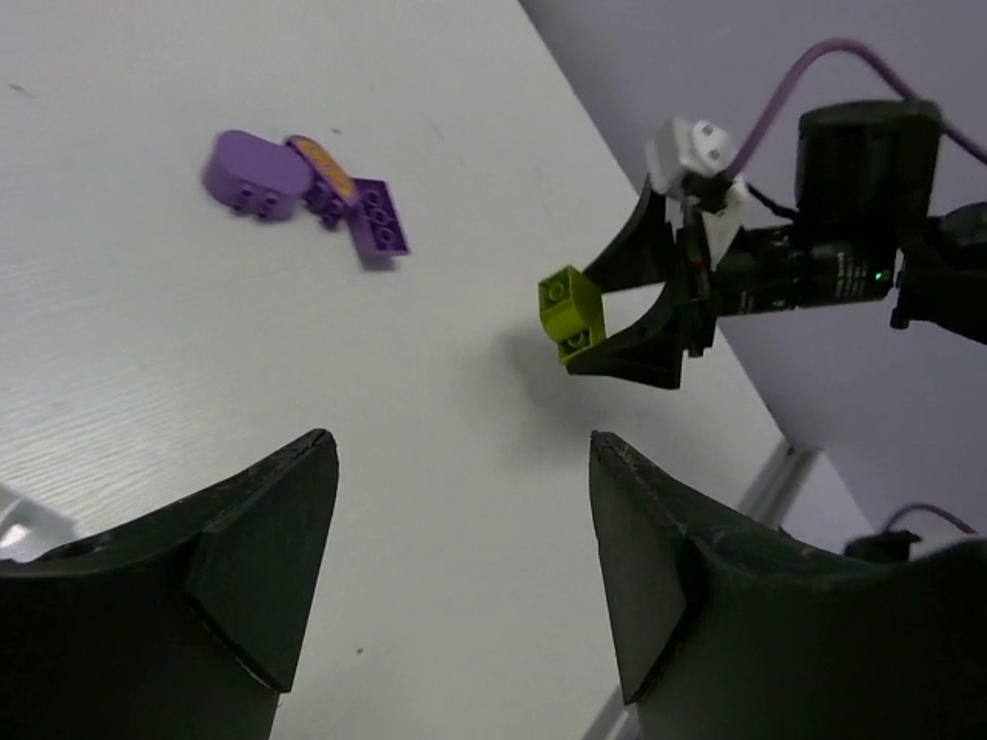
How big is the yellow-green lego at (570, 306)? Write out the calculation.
True span ≈ 6.3 cm
Edge pixels: (554, 275), (591, 346)
Span in the image = √((591 − 554)² + (346 − 275)²) = 80 px
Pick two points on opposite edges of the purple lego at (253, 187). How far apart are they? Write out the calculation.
True span ≈ 5.1 cm
Edge pixels: (244, 214), (271, 142)
Span in the image = √((271 − 244)² + (214 − 142)²) = 77 px
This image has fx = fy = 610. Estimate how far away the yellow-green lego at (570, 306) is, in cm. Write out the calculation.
Distance from the camera = focal length × true span / span in the image = 610 × 6.3 / 80 = 48.0 cm
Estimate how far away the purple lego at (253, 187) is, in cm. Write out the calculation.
Distance from the camera = focal length × true span / span in the image = 610 × 5.1 / 77 = 40.4 cm
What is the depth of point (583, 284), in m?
0.46
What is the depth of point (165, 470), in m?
0.32
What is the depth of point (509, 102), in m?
0.66
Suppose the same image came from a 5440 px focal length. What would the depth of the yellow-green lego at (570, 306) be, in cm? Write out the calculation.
Distance from the camera = focal length × true span / span in the image = 5440 × 6.3 / 80 = 428.4 cm
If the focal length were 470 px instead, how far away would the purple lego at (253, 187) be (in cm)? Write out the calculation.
Distance from the camera = focal length × true span / span in the image = 470 × 5.1 / 77 = 31.1 cm
